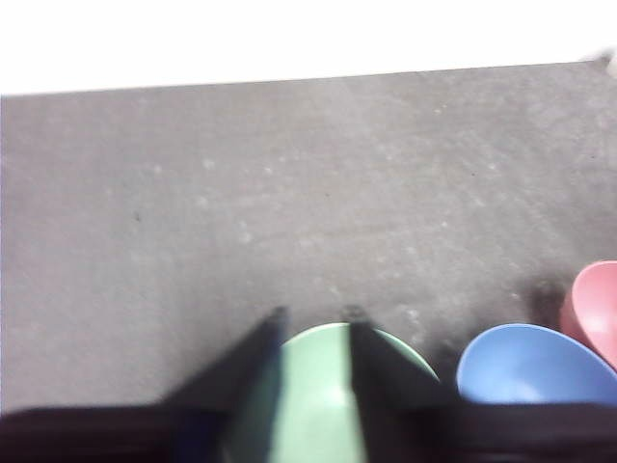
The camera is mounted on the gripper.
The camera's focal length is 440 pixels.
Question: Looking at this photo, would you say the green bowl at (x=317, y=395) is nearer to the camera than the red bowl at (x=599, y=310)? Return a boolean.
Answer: True

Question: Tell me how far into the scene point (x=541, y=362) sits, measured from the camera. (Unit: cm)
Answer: Roughly 40.8 cm from the viewpoint.

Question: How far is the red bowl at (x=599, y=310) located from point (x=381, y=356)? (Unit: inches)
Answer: Straight line: 19.9 in.

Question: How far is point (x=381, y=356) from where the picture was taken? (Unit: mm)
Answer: Roughly 97 mm.

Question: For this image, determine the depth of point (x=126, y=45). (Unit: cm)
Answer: Maybe 66.7 cm.

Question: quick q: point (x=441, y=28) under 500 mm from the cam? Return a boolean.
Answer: False

